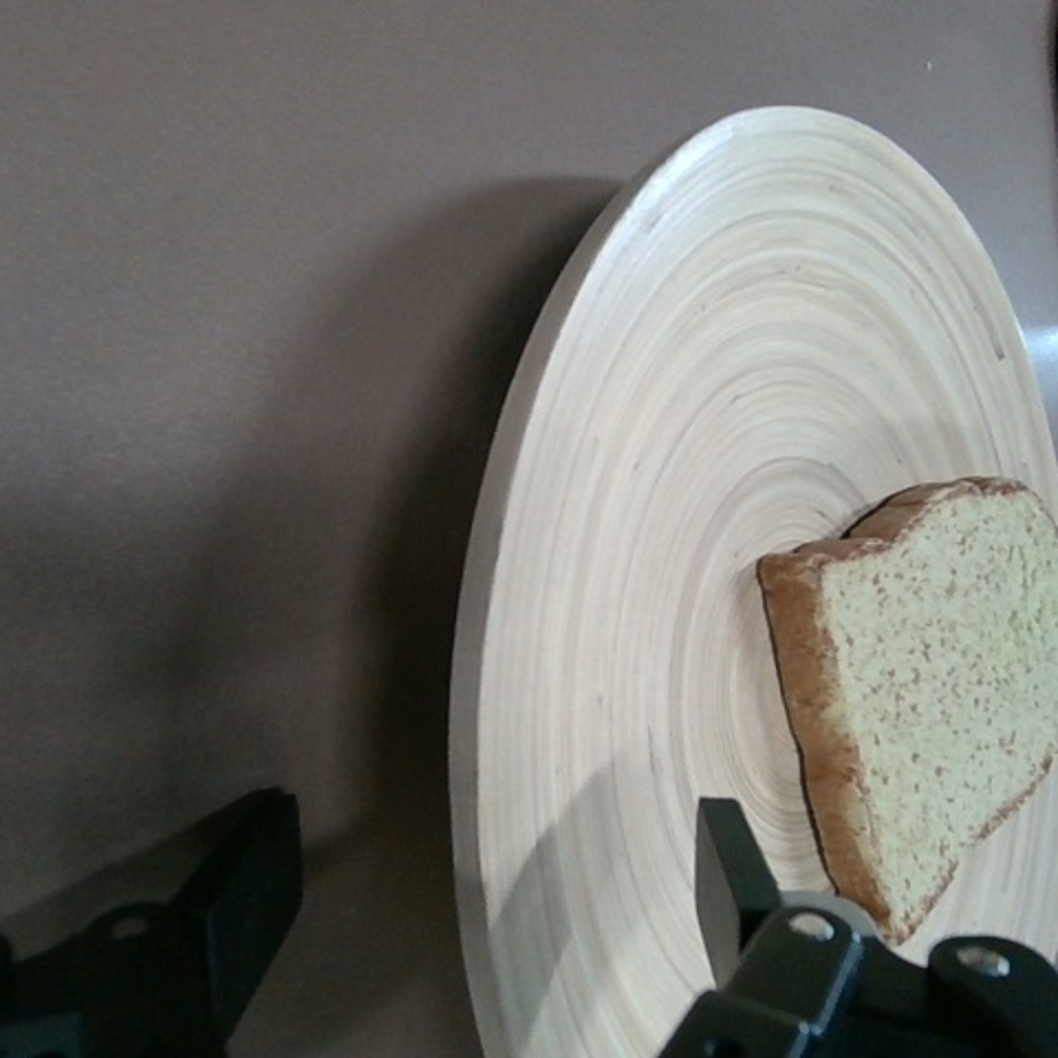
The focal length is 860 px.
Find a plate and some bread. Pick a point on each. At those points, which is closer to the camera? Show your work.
Plate: at (673, 549), depth ~ 20.9 cm
Bread: at (940, 662), depth ~ 26.7 cm
Depths: 20.9 < 26.7
Closer: plate
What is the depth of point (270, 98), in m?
0.162
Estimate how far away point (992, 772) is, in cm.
27.9
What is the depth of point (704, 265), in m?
0.198
